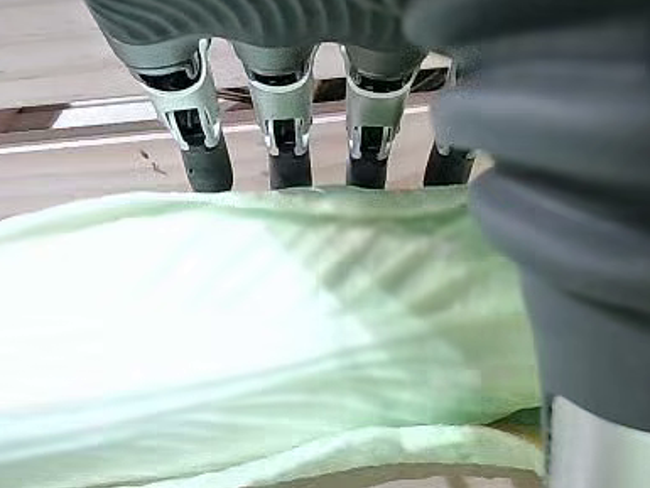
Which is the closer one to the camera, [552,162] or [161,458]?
[552,162]

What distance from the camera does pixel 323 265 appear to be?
0.129 metres

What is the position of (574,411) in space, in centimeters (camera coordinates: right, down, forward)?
(3.6, 2.4, 7.4)

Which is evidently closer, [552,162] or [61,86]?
[552,162]

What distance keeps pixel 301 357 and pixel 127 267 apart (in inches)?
2.06

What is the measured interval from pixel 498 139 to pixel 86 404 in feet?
0.360

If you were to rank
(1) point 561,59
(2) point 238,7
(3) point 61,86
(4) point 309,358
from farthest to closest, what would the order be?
(3) point 61,86
(4) point 309,358
(2) point 238,7
(1) point 561,59

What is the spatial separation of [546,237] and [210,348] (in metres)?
0.085

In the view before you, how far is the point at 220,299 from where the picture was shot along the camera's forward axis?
0.423 feet

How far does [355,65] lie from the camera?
12.4 centimetres

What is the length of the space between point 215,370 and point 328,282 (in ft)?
0.113

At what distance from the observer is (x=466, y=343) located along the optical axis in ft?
0.404

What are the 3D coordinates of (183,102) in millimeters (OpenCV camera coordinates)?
(-31, -30, 121)

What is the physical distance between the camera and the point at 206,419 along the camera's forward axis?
0.126 meters

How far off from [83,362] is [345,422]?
0.066 meters

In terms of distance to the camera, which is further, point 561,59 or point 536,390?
point 536,390

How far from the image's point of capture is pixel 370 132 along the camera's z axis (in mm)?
143

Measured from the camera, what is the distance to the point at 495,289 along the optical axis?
0.407 ft

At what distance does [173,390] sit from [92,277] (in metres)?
0.040

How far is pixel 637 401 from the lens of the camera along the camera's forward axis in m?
0.068

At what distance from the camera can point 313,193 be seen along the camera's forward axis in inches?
5.56

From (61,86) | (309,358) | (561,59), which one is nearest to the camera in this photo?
(561,59)

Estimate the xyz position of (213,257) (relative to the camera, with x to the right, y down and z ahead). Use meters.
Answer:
(-0.028, 0.004, 0.132)
